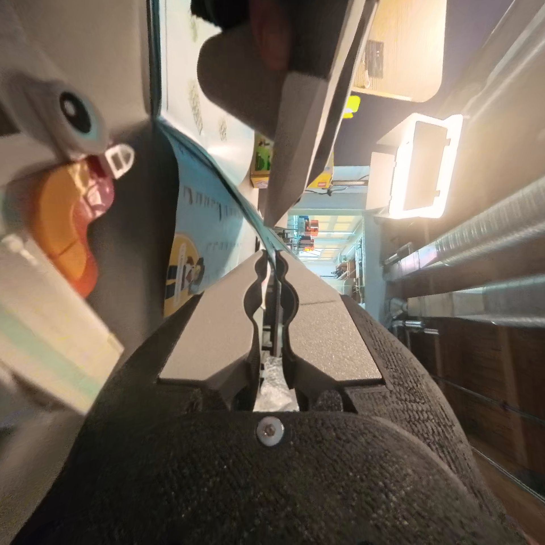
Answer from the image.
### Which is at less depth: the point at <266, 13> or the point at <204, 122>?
point at <266, 13>

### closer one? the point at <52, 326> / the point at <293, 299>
point at <52, 326>

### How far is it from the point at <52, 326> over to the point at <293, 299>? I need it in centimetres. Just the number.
7.3

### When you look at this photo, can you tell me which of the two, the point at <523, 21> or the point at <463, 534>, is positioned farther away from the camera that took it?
point at <523, 21>

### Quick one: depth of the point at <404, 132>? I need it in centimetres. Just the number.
58.8

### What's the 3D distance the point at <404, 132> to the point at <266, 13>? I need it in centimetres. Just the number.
67.5

